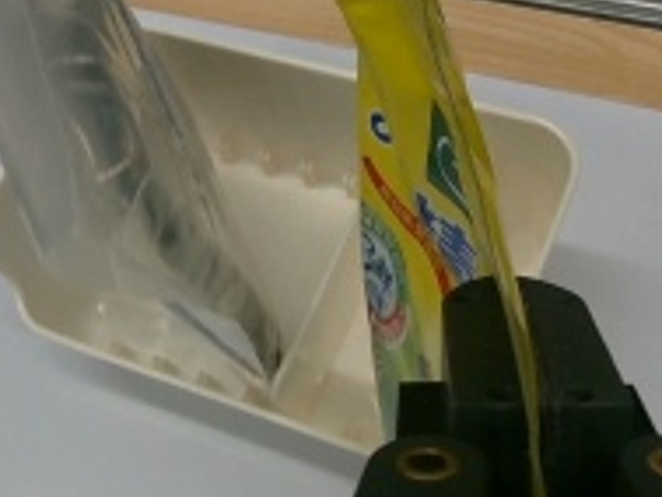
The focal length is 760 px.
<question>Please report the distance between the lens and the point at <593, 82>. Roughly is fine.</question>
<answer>431 mm</answer>
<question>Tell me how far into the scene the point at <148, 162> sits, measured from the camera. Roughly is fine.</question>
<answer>210 mm</answer>
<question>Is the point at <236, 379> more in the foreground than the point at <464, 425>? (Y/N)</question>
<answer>N</answer>
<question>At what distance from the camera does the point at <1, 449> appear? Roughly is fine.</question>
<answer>391 mm</answer>
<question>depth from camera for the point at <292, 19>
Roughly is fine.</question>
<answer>500 mm</answer>
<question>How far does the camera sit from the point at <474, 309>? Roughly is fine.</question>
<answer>103 mm</answer>
